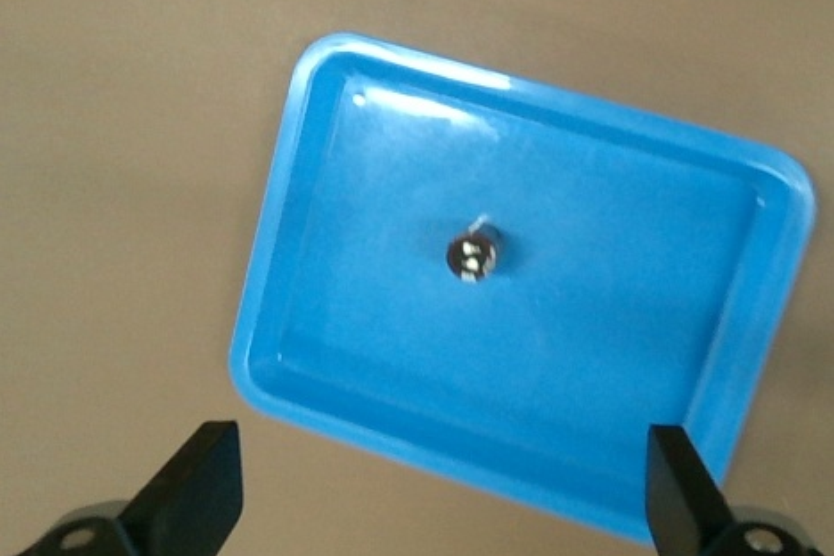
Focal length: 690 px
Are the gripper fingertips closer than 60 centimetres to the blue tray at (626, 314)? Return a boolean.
true
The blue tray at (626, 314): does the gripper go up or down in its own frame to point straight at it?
down
